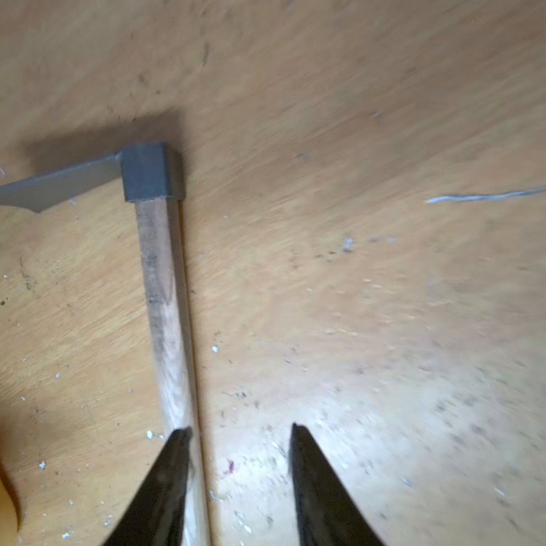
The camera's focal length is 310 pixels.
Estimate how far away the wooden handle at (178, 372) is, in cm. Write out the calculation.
True span ~ 2.4 cm
Edges: (156, 375), (194, 370)
Span in pixels = sqrt((194 - 156)**2 + (375 - 370)**2) = 38 px
Depth = focal length * true span / span in pixels = 310 * 2.4 / 38 = 19.6 cm
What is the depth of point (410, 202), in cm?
16.9
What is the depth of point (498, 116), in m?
0.155
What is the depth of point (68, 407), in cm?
25.2
